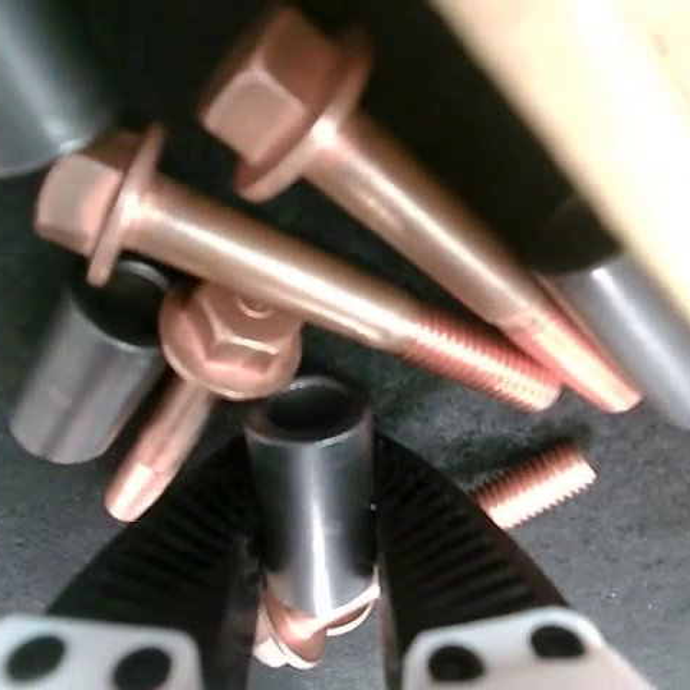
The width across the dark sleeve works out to 1.9 centimetres.
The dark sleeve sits 9.9 centimetres from the camera.
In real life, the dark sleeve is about 4.1 centimetres long.
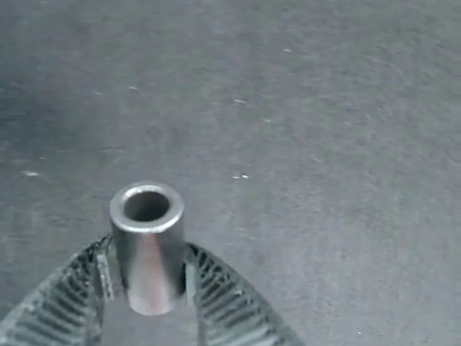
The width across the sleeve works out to 1.8 centimetres.
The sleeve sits 10.1 centimetres from the camera.
